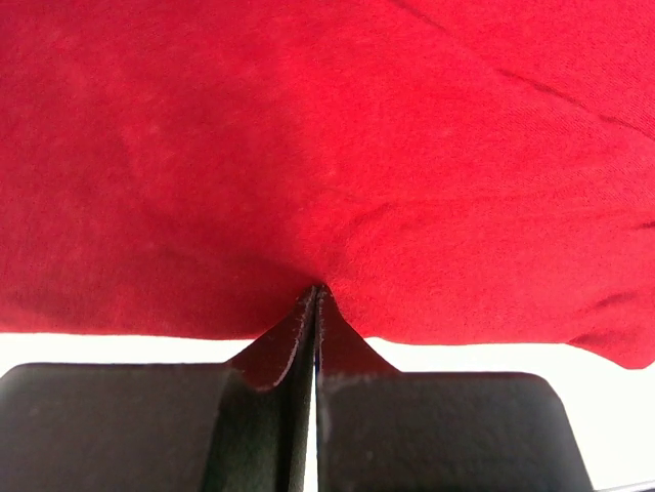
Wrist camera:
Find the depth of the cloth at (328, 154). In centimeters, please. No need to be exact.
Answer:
13 cm.
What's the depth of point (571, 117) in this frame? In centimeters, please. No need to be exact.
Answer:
14 cm.
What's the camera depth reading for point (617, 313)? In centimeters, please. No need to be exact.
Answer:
20 cm.
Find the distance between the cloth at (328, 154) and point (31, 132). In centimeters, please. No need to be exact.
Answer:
8 cm.
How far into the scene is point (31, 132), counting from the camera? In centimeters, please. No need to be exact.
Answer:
10 cm.
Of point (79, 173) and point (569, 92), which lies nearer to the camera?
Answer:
Point (79, 173).
